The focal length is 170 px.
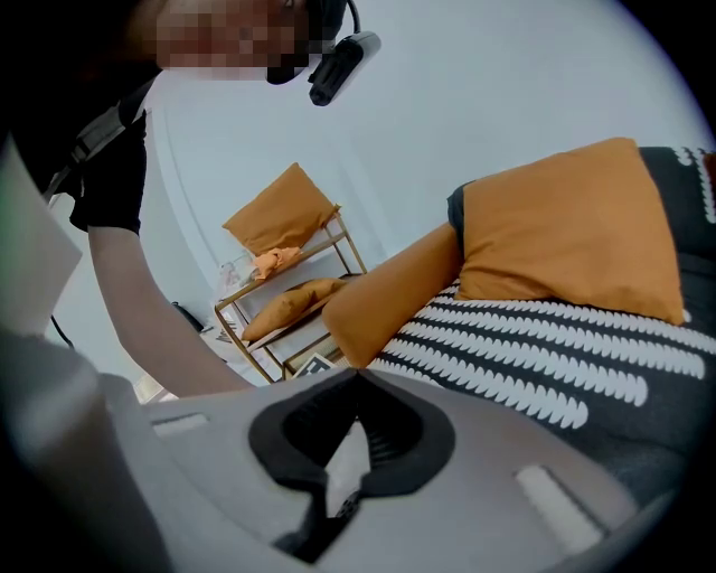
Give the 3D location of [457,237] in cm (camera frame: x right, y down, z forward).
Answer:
(34.9, -16.5, 55.0)

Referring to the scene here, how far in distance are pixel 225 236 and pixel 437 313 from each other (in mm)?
1069

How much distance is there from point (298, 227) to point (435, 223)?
0.697 metres

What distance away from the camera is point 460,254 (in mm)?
565

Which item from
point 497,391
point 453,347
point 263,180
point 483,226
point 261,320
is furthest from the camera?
point 263,180

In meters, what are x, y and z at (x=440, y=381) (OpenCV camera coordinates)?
(0.142, 0.170, 0.259)

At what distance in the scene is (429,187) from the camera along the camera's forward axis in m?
0.674

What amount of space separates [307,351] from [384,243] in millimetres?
865

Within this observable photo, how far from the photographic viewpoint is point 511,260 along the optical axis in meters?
0.285

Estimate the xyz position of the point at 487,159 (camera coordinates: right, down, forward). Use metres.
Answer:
(0.441, -0.429, 0.425)

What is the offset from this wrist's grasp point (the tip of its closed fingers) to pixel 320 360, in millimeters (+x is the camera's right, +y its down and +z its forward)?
(-56, 72, 153)

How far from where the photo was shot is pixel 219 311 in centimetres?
56.0

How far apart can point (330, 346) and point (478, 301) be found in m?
0.868

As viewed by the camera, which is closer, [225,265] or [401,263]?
[401,263]

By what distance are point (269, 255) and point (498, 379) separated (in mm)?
772

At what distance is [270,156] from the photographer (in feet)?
2.698

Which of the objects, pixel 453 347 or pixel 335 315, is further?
pixel 335 315

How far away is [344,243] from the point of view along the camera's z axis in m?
1.049

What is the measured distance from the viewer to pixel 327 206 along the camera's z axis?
89.0 centimetres

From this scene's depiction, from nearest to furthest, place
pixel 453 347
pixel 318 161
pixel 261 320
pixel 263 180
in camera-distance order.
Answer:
1. pixel 453 347
2. pixel 261 320
3. pixel 263 180
4. pixel 318 161

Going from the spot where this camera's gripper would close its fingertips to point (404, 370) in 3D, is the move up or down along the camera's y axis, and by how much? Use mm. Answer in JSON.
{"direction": "down", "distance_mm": 124}

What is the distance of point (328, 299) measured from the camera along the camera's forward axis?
73.5 cm

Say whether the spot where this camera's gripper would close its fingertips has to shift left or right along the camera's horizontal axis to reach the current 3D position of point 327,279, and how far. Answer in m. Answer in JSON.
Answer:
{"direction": "left", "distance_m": 0.142}

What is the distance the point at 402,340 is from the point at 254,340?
608mm

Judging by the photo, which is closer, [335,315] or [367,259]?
[335,315]

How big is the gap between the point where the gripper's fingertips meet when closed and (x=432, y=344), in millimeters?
287

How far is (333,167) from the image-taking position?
991 millimetres
